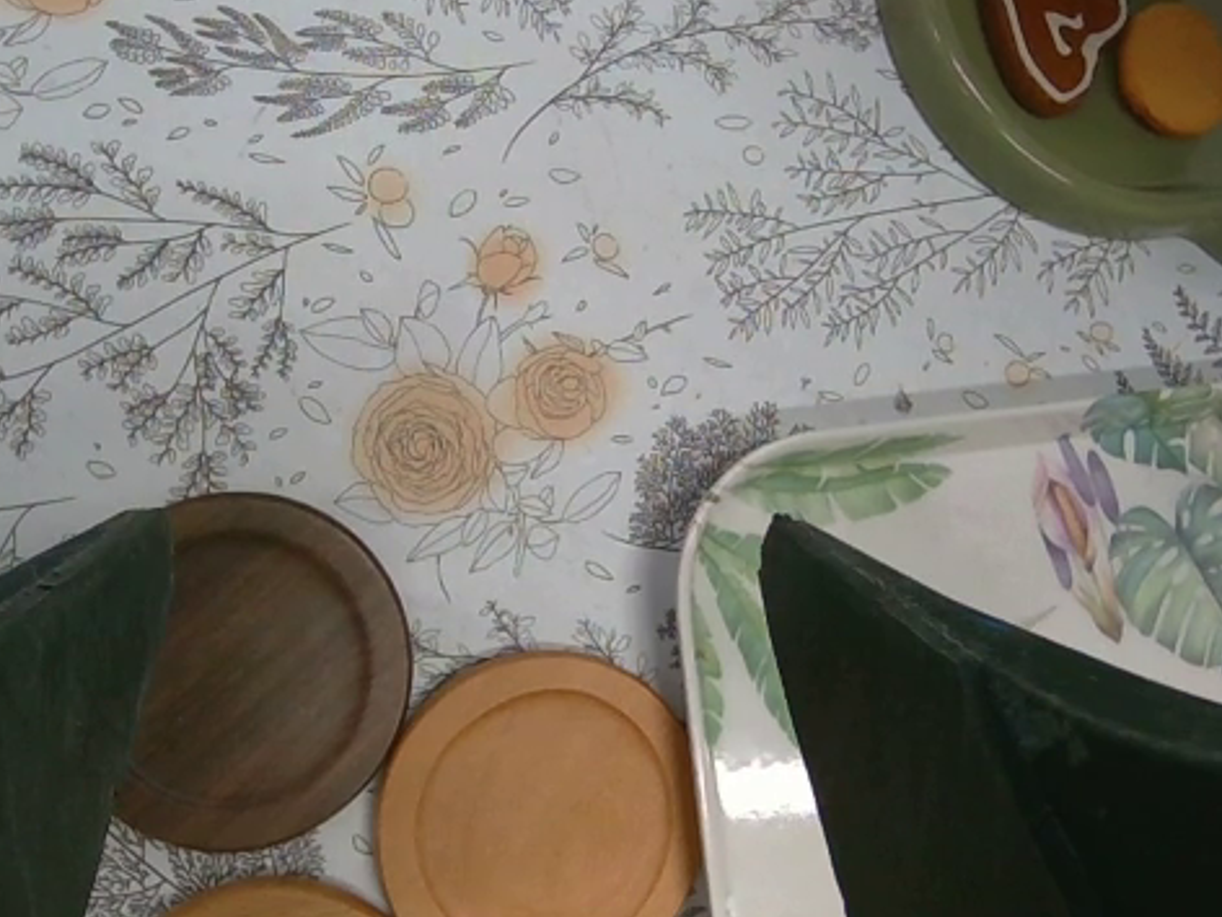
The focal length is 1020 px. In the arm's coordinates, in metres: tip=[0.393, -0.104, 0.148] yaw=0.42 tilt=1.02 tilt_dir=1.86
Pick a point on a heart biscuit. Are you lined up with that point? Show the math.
Heart biscuit: at (1049, 37)
Spot straight below the gripper: (377, 547)
Error right in the image ≈ 0.202 m
Error up in the image ≈ 0.155 m
Image right, in the arm's axes = (cos(yaw), sin(yaw)) = (cos(0.42), sin(0.42)) = (0.913, 0.408)
Image up, in the arm's axes = (-sin(yaw), cos(yaw)) = (-0.408, 0.913)
Move = error right × image right + error up × image up = 0.202 × (0.913, 0.408) + 0.155 × (-0.408, 0.913) = (0.121, 0.224) m
New position = tip + move = (0.393, -0.104) + (0.121, 0.224) = (0.514, 0.120) m
Distance to move = √(0.121² + 0.224²) = 0.255 m
Lined up (within 0.02 m)? 0.255 ≥ 0.02, so no
